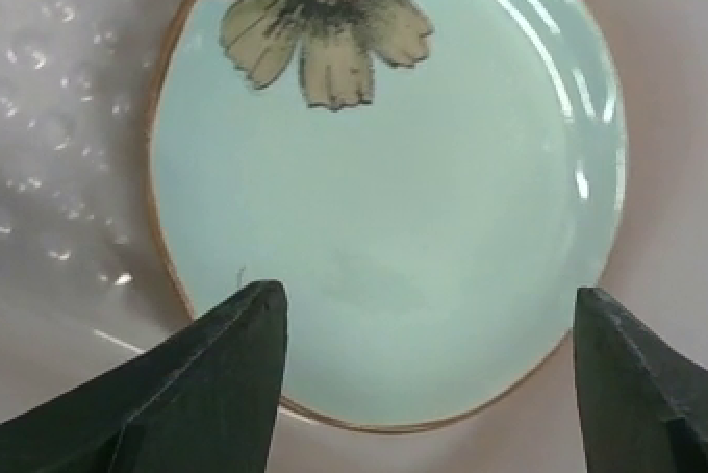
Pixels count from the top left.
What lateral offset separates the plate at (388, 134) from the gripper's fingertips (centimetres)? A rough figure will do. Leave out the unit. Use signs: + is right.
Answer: -2
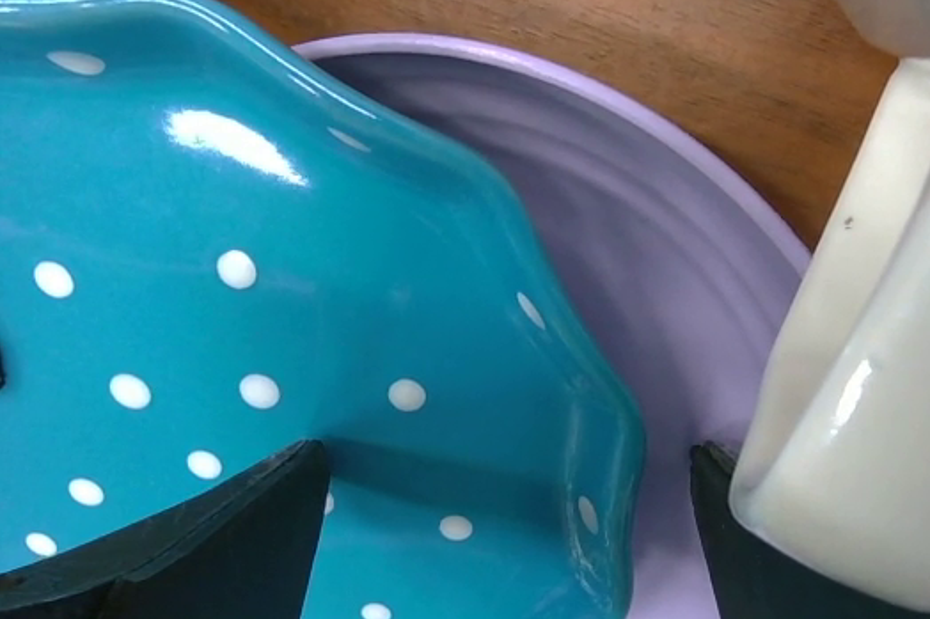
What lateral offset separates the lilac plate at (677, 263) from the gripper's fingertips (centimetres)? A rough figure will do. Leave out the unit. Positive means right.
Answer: +3
